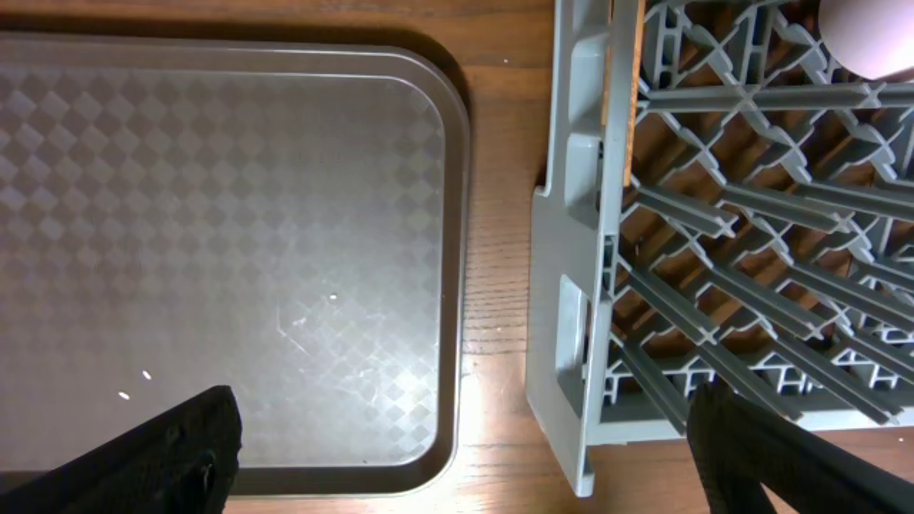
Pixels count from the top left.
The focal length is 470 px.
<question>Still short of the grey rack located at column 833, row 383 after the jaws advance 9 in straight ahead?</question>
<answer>No.</answer>
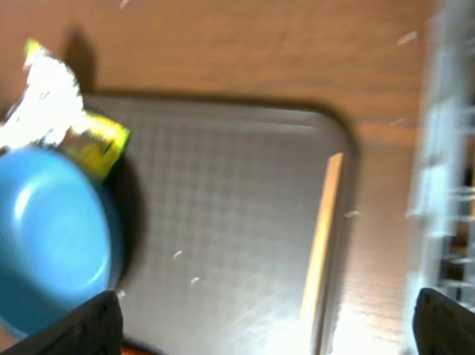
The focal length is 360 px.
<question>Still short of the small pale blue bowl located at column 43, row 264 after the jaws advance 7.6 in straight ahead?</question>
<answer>Yes.</answer>
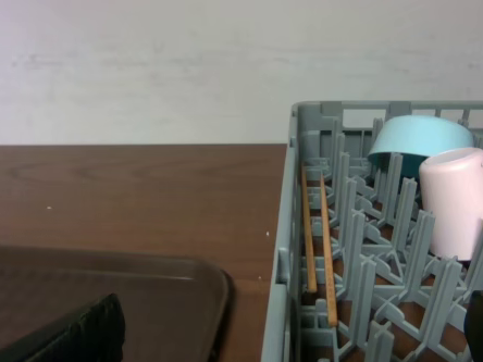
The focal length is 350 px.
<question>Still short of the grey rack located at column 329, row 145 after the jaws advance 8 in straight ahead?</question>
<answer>Yes.</answer>
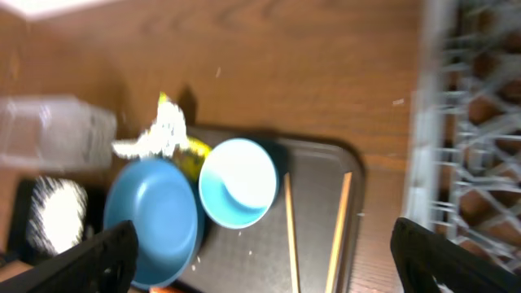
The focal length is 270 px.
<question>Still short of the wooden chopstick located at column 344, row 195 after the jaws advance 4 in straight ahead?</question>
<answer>Yes.</answer>
